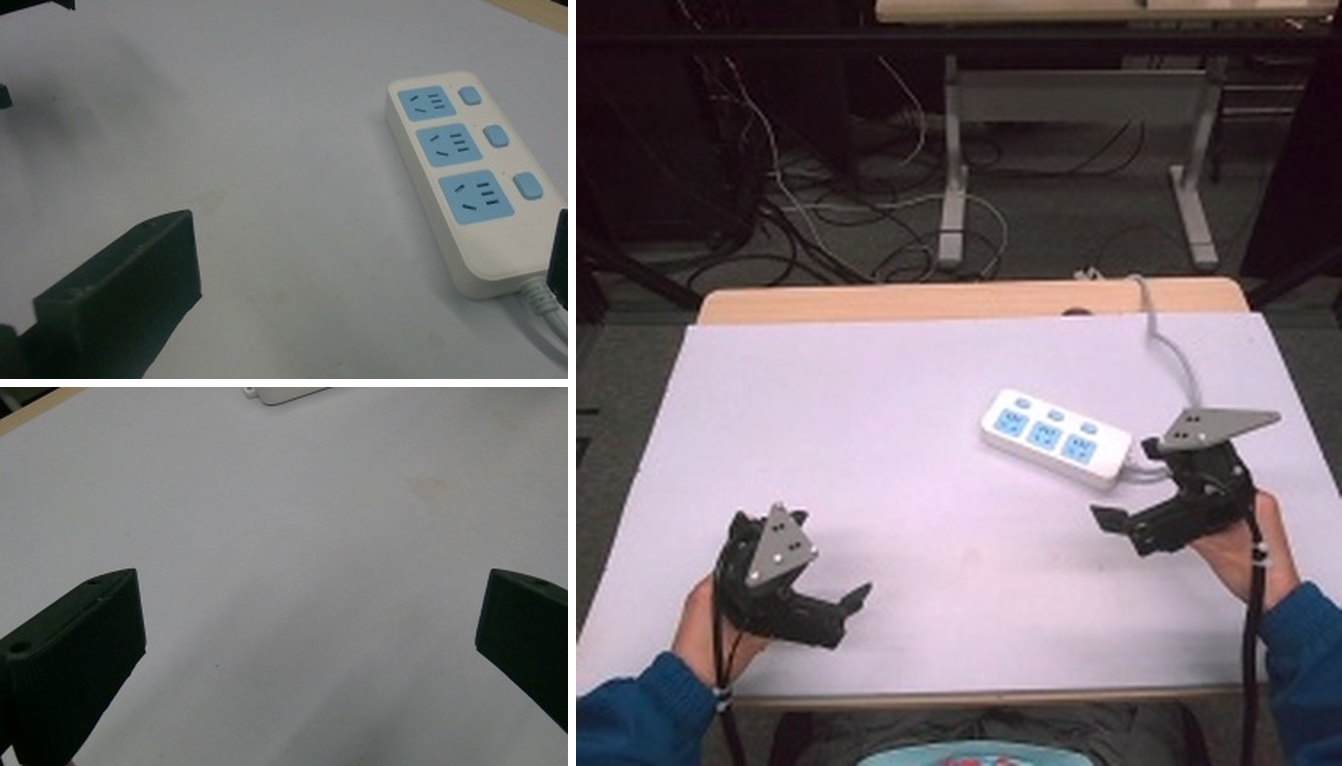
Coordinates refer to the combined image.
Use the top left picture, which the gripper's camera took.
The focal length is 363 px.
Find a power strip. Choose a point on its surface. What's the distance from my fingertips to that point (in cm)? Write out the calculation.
Where the fingertips would meet: pixel (369, 227), depth: about 11.2 cm
Power strip: pixel (463, 168), depth: about 21.9 cm
Ahead = object depth - fingertip depth = 21.9 - 11.2 = 10.7 cm
Right of the fingertips: about 6.6 cm
Down from the fingertips: about -2.8 cm
Straight-line distance = sqrt(ahead^2 + right^2 + down^2) = sqrt(10.7^2 + 6.6^2 + (-2.8)^2) = 12.9 cm
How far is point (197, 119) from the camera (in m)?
0.296
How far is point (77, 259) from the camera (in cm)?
22.3
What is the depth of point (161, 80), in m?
0.329
